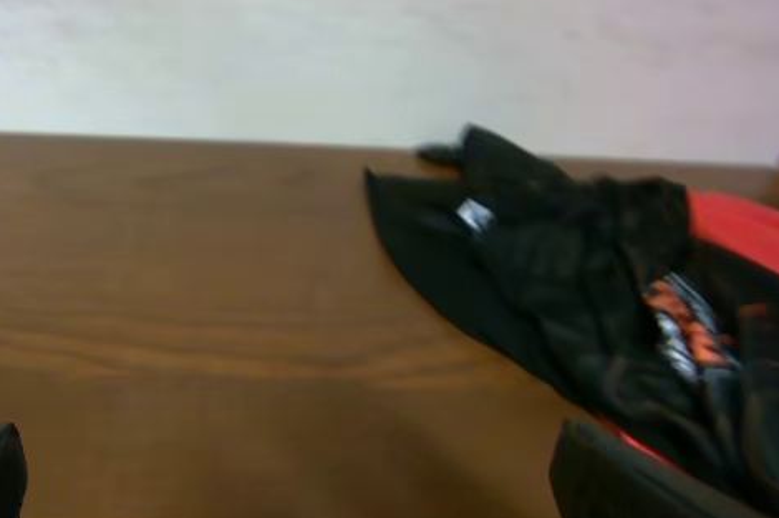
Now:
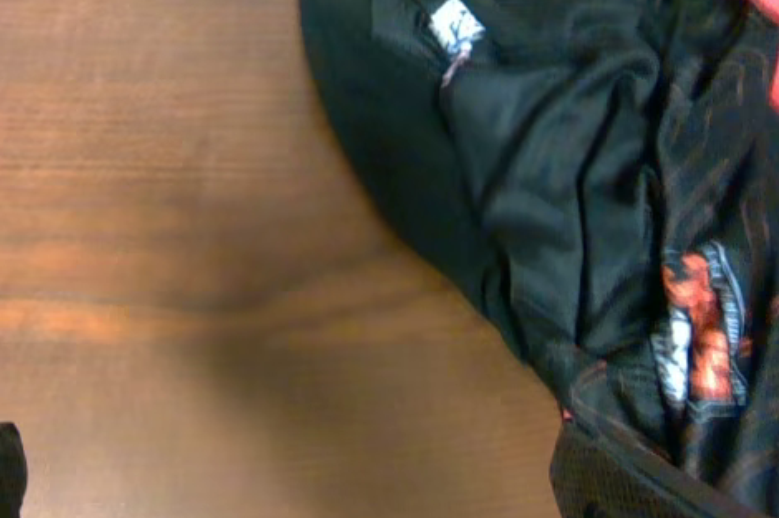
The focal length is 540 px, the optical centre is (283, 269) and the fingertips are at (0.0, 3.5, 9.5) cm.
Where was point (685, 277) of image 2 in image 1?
[657, 293]
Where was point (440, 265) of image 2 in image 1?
[492, 340]
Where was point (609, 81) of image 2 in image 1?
[578, 222]
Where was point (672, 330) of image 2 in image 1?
[663, 327]
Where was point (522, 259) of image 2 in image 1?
[551, 316]
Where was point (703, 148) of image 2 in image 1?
[650, 239]
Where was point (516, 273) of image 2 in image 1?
[548, 327]
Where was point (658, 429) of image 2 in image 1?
[686, 404]
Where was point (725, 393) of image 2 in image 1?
[721, 361]
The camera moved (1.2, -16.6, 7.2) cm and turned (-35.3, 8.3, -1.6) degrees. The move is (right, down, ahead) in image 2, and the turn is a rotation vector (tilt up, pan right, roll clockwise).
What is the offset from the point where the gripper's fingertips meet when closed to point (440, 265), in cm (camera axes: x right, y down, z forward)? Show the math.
In image 1: (492, 340)
Lens distortion: small
Corrected for the turn = (492, 340) rotated by (35.3, -8.3, 1.6) degrees = (425, -6)
Disparity in y = -6 - 265 = -271 px
Pixels from centre = -6 - 269 = -275 px
Depth = (focal length * move down - pixels from centre * move ahead) / disparity = (540 * (-16.6) - (-275) * 7.2) / (-271) = (-8964 - (-1980)) / (-271) = -6984 / (-271) = 25.8 cm
Right of the camera = (x - centre x) * depth / focal length = (440 - 283) * 25.8 / 540 = 7.5 cm
Down from the camera = (y - centre y) * depth / focal length = (265 - 269) * 25.8 / 540 = -0.2 cm
Offset = (right, down, depth) - fingertips = (7.5, -0.2, 25.8) - (0.0, 3.5, 9.5) = (7.5, -3.7, 16.3) cm
Is that point where the fingertips would close? no
